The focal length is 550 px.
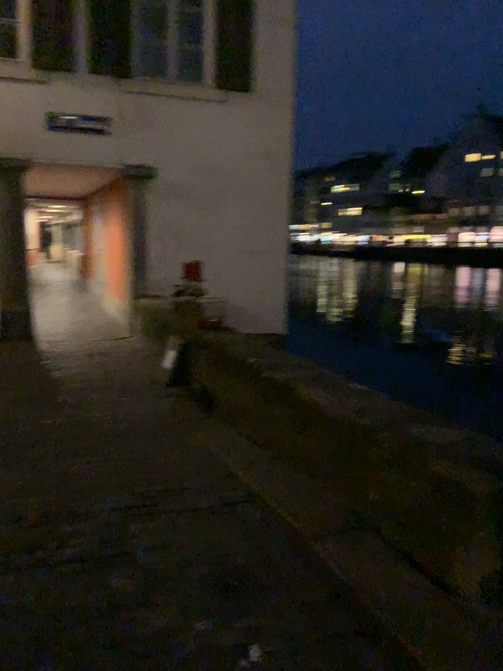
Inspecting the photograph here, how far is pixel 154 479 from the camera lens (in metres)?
3.24

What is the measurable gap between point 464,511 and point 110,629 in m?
1.36

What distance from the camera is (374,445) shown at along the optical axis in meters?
2.62

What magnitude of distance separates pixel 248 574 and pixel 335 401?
1079 millimetres

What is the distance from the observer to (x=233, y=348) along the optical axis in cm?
449

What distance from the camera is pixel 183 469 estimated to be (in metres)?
3.41

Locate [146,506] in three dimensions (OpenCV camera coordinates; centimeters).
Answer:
(-54, 93, 290)

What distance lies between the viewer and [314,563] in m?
2.41

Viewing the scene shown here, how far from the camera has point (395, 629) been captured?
1956 mm

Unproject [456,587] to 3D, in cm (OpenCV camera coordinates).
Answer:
(78, 98, 210)

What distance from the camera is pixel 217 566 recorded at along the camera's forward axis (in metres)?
2.38

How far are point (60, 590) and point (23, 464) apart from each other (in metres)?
1.36

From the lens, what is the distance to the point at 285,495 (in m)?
2.98

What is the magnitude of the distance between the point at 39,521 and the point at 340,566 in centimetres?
144

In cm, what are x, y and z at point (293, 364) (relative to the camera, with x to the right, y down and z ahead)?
(30, 25, 382)

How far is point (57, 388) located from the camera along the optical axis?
4.97m

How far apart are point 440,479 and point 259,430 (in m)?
1.83
